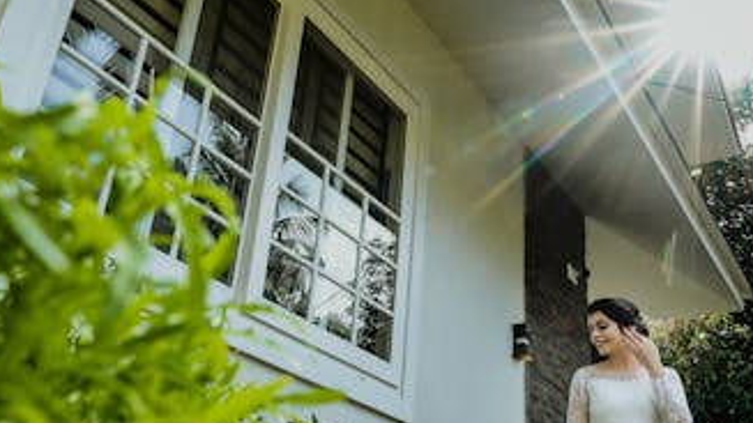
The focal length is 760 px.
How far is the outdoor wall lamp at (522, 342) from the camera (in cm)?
464.5
